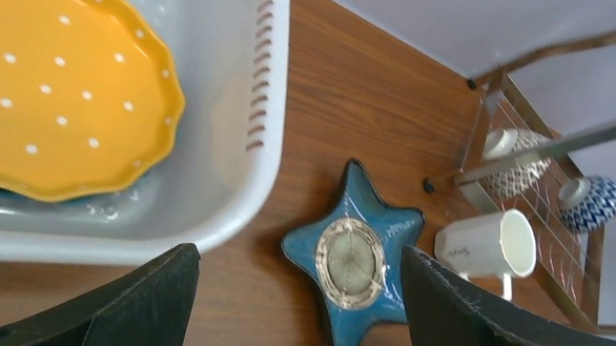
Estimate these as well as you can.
Input: Laying a cloth over one half of the frame, right or left, which half leaves the orange scalloped plate @ x=67, y=86 covered? Answer in JSON.
Output: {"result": "left"}
Input: If this photo were cut into a left photo and a right photo, which one, left or right, would the orange scalloped plate @ x=67, y=86 mostly be missing from? Answer in JSON.
Output: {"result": "right"}
